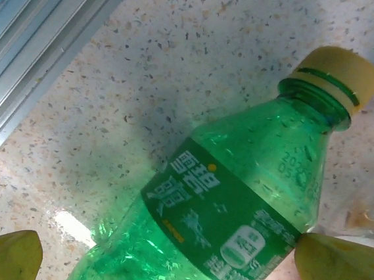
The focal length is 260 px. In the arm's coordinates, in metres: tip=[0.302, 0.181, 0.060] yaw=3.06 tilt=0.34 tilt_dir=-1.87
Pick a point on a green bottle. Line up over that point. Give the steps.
Green bottle: at (229, 219)
Going straight down, the gripper lands at: (167, 246)
Offset right in the picture ≈ 0.020 m
Offset up in the picture ≈ 0.013 m
Picture right, in the arm's axes = (cos(yaw), sin(yaw)) = (cos(3.06), sin(3.06)) = (-0.997, 0.082)
Picture up, in the arm's axes = (-sin(yaw), cos(yaw)) = (-0.082, -0.997)
Move = offset right × picture right + offset up × picture up = 0.020 × (-0.997, 0.082) + 0.013 × (-0.082, -0.997) = (-0.021, -0.011) m
Target = tip + move = (0.302, 0.181) + (-0.021, -0.011) = (0.281, 0.170) m
Distance to move = √((-0.021)² + (-0.011)²) = 0.024 m
Lined up before the move (within 0.02 m)? 0.024 ≥ 0.02, so no
